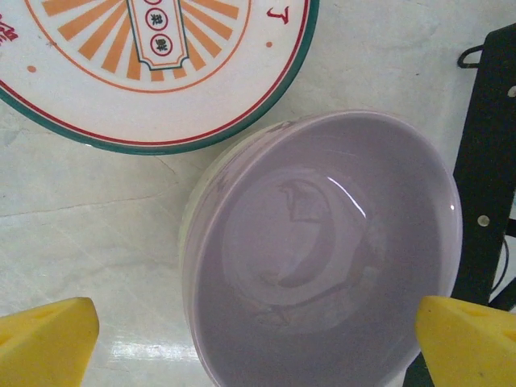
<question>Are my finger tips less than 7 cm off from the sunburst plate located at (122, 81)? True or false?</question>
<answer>False.</answer>
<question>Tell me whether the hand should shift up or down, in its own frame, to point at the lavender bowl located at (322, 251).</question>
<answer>Down.</answer>
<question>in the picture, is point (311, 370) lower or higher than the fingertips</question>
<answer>Lower.</answer>
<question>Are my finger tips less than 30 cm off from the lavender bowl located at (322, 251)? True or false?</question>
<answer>True.</answer>
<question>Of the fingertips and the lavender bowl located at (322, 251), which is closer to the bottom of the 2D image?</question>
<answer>The fingertips.</answer>
